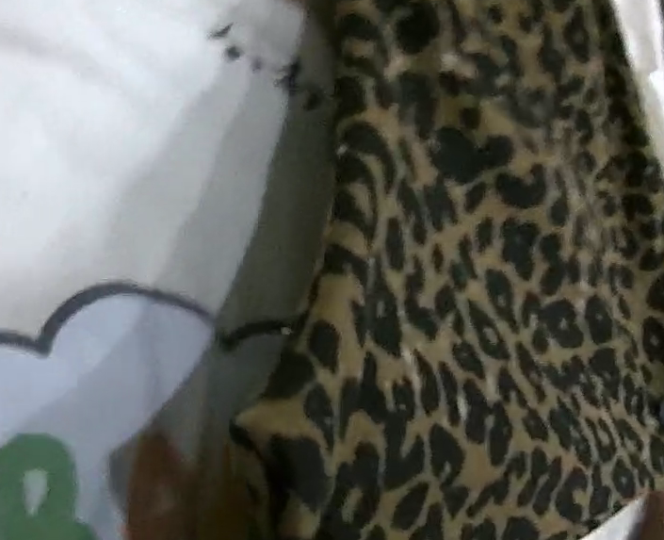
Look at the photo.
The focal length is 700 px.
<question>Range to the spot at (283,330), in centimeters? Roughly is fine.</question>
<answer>The spot at (283,330) sits about 21cm away.</answer>
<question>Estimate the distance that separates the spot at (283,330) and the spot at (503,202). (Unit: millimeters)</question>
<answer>Roughly 113mm.</answer>
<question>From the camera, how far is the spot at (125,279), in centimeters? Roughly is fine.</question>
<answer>17cm or so.</answer>
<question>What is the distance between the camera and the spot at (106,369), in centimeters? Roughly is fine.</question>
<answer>The camera is 16cm from the spot at (106,369).</answer>
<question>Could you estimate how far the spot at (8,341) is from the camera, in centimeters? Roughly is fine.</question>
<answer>Estimated at 15cm.</answer>
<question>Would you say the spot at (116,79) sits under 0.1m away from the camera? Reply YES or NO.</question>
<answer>NO</answer>
